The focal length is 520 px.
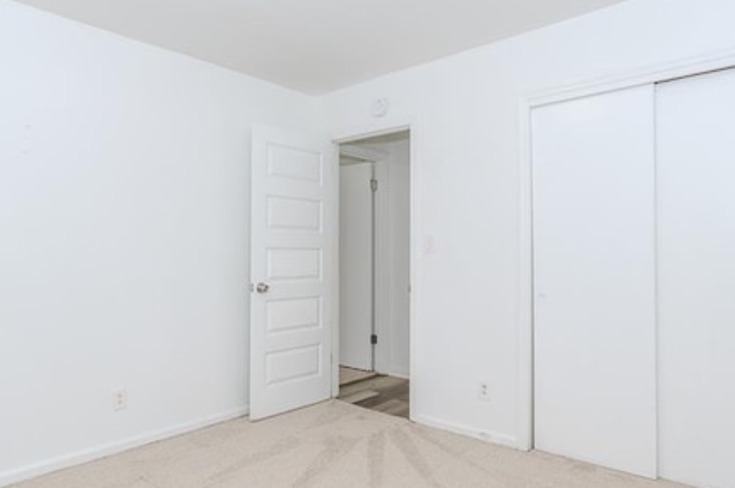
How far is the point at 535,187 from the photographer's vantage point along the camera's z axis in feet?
9.83

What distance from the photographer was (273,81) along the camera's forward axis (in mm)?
3885

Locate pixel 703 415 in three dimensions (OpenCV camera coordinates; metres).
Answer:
(1.61, 0.82, 2.43)

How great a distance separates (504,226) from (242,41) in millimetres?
1931

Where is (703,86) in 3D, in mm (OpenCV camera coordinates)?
(1616, -757, 2480)

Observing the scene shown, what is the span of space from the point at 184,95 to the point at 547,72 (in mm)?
2244

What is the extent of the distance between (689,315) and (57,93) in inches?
135

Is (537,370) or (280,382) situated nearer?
(537,370)

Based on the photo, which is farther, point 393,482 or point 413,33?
point 413,33

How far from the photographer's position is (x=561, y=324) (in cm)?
287

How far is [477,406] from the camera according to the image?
316 centimetres

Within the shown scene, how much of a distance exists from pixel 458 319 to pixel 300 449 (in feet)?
4.07

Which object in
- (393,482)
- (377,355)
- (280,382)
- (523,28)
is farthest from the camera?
(377,355)

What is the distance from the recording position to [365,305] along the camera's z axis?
5.07 m

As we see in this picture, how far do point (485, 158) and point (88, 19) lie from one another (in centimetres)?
237

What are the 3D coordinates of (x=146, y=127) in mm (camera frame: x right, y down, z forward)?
(-1340, -704, 3173)

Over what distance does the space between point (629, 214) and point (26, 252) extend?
310 cm

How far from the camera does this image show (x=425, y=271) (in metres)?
3.46

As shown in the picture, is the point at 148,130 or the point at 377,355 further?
the point at 377,355

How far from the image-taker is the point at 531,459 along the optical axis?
2791 millimetres

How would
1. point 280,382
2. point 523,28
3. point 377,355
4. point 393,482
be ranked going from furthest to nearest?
1. point 377,355
2. point 280,382
3. point 523,28
4. point 393,482

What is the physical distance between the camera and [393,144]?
495cm

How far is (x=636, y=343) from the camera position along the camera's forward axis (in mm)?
2604
